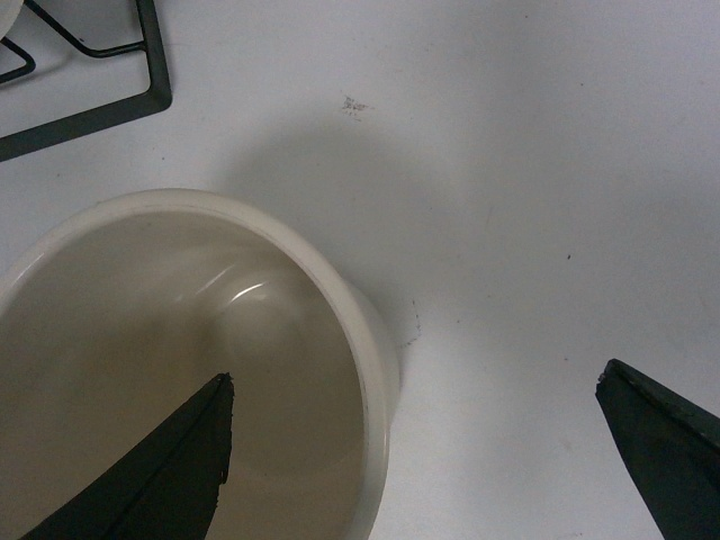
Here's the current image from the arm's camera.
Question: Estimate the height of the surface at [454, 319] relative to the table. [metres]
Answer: approx. 0.00 m

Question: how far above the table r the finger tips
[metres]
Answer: approx. 0.07 m

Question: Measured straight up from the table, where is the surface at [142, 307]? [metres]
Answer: approx. 0.04 m

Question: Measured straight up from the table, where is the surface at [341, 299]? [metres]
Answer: approx. 0.08 m

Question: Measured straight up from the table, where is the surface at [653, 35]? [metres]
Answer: approx. 0.00 m

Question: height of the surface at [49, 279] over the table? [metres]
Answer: approx. 0.08 m

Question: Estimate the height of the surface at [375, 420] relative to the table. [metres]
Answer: approx. 0.08 m

